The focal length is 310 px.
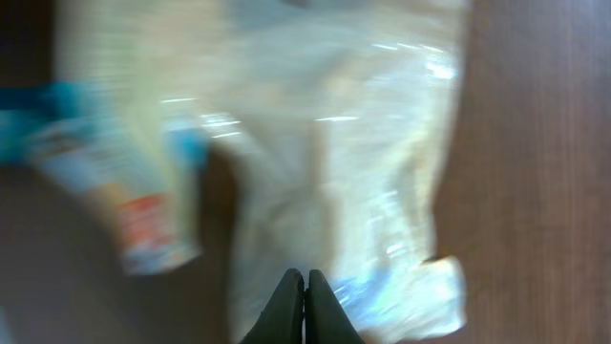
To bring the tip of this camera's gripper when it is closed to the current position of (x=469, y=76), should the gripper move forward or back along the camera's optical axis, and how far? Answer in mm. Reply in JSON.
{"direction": "forward", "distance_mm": 68}

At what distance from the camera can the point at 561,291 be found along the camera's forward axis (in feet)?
0.568

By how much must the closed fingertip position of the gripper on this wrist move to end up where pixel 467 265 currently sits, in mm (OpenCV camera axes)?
(100, 23, 93)

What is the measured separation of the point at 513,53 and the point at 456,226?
0.321 feet

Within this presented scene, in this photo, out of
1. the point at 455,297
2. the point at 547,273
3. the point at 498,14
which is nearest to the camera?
the point at 498,14

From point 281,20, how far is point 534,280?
0.207m

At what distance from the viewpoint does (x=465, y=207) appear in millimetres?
180

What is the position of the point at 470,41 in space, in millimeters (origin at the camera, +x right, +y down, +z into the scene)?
(87, -67, 159)

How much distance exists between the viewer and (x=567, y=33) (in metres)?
0.145

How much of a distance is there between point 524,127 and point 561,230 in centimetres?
6.0

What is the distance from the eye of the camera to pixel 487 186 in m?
0.173

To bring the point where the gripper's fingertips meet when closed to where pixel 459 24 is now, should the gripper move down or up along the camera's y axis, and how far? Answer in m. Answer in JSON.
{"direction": "up", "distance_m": 0.111}

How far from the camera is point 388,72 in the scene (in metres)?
0.172

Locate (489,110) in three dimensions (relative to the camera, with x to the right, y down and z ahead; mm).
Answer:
(99, -32, 164)

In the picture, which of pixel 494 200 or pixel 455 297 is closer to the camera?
pixel 494 200

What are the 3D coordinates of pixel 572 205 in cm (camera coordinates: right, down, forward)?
(14.2, 1.8, 16.1)

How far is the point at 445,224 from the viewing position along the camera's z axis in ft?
0.610

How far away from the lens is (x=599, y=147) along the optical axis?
0.496 ft

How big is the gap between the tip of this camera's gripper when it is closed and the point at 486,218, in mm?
135

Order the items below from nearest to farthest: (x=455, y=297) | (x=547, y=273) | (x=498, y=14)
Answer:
(x=498, y=14) → (x=547, y=273) → (x=455, y=297)

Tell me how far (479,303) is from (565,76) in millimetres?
135

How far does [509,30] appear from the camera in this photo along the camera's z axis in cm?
15.2

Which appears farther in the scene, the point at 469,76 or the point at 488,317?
the point at 488,317

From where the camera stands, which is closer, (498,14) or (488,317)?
(498,14)

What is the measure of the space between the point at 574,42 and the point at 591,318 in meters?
0.149

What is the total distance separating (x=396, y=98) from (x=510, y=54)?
0.058 m

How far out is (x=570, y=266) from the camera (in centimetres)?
16.9
